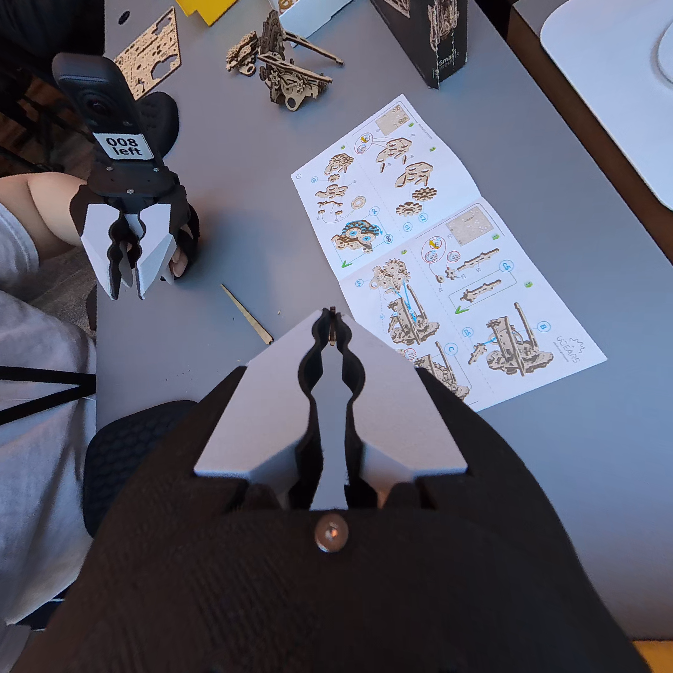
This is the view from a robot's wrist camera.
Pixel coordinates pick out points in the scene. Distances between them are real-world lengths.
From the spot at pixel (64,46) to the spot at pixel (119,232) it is 1.065 m.
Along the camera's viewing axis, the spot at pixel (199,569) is 0.046 m out.
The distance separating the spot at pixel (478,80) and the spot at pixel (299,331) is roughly 0.313 m.
